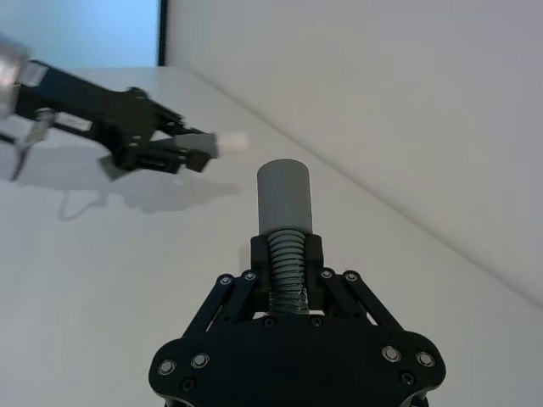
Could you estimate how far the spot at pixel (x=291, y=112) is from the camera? 511 millimeters.
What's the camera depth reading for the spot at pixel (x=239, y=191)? 380 millimeters.
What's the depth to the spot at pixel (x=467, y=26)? 314 millimeters.
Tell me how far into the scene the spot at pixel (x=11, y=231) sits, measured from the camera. 291 millimeters.
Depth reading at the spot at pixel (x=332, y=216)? 386 millimeters.
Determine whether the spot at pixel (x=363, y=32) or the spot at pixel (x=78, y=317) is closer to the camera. The spot at pixel (x=78, y=317).
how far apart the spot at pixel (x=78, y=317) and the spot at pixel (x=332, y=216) 265 millimeters.
